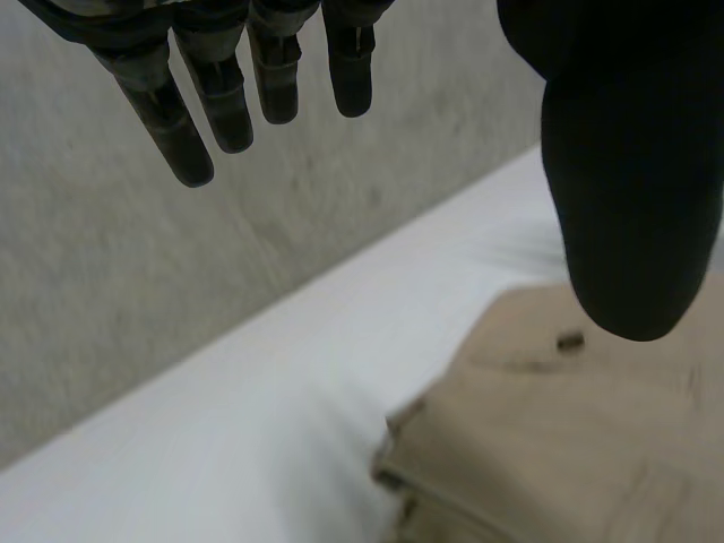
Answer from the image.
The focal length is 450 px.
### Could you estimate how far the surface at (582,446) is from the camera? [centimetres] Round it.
25 cm

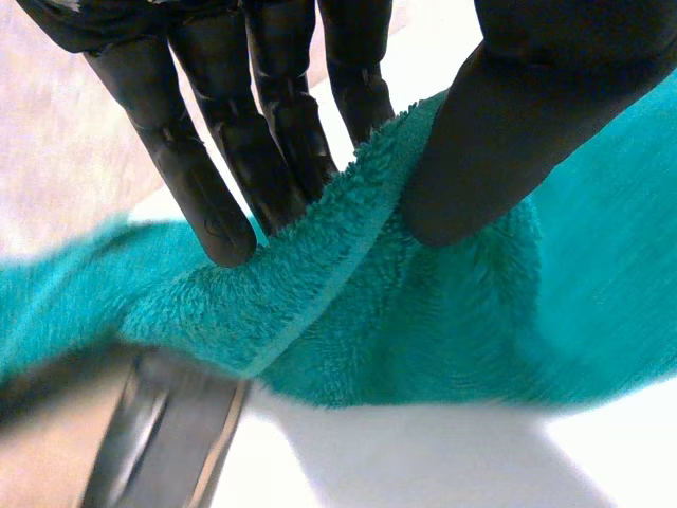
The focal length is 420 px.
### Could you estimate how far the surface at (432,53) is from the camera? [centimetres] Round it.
48 cm

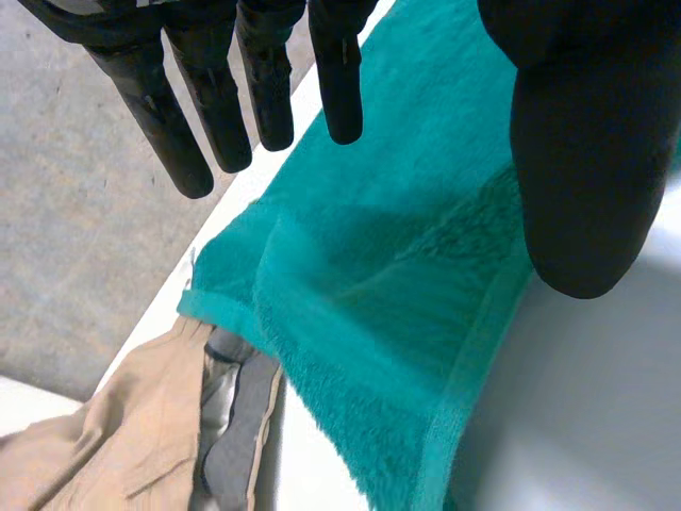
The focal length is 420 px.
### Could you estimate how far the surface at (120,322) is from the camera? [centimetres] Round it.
66 cm

